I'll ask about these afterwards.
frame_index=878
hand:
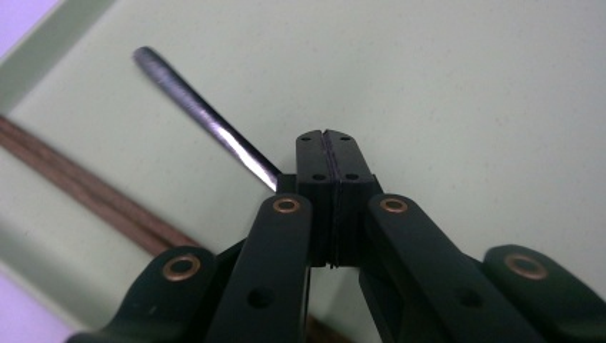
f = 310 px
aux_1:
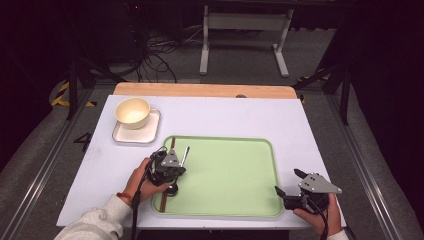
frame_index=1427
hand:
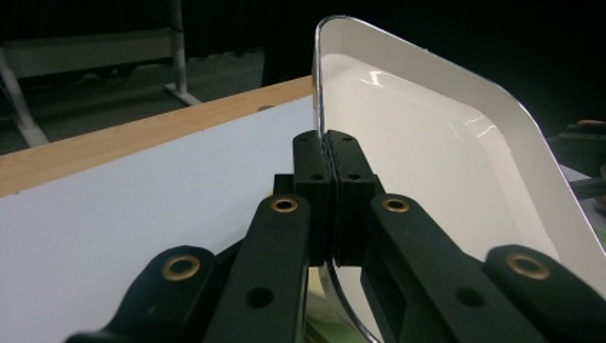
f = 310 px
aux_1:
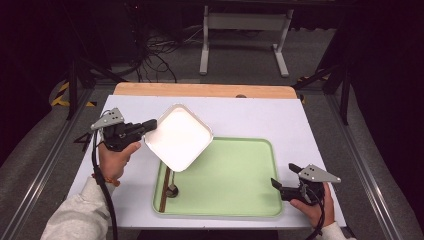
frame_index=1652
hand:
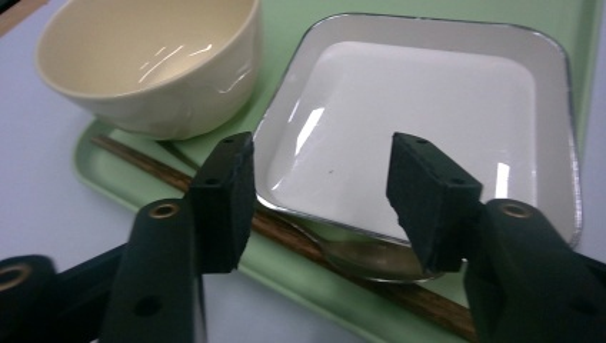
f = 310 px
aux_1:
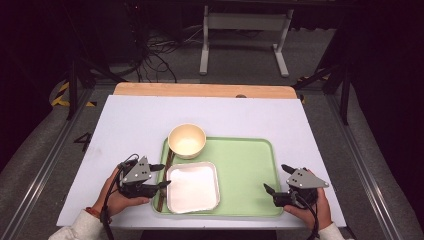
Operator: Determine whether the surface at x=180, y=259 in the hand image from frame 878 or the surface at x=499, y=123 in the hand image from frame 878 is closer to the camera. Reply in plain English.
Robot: Depth-wise, of the surface at x=180, y=259 in the hand image from frame 878 and the surface at x=499, y=123 in the hand image from frame 878, the nearer is the surface at x=180, y=259 in the hand image from frame 878.
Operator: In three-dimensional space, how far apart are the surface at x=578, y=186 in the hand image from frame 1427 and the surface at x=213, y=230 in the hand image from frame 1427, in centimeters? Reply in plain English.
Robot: Measured point to point, the surface at x=578, y=186 in the hand image from frame 1427 and the surface at x=213, y=230 in the hand image from frame 1427 are 38.5cm apart.
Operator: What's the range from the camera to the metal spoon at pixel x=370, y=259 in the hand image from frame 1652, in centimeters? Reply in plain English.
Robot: The distance between the camera and the metal spoon at pixel x=370, y=259 in the hand image from frame 1652 comes out to 13.1cm.
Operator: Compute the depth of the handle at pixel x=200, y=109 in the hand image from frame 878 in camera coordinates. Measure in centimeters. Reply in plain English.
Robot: The distance between the camera and the handle at pixel x=200, y=109 in the hand image from frame 878 comes out to 12.5cm.
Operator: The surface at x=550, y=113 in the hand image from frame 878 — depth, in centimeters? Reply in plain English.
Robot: The distance between the lens and the surface at x=550, y=113 in the hand image from frame 878 is 11.6cm.
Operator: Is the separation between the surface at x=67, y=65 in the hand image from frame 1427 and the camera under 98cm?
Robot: no
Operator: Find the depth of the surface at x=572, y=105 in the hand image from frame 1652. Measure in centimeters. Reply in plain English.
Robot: Along the camera's viewing axis, the surface at x=572, y=105 in the hand image from frame 1652 is 16.3cm out.
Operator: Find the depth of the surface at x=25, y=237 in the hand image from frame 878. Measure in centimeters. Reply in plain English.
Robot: The estimated depth of the surface at x=25, y=237 in the hand image from frame 878 from the camera is 11.1cm.
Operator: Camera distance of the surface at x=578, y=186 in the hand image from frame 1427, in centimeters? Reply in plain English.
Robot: The surface at x=578, y=186 in the hand image from frame 1427 is at a depth of 33.3cm.
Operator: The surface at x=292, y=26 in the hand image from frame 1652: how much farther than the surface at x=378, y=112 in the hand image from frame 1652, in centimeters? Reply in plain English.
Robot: Behind the surface at x=378, y=112 in the hand image from frame 1652, at a greater camera distance, sits the surface at x=292, y=26 in the hand image from frame 1652, by 5.7cm.
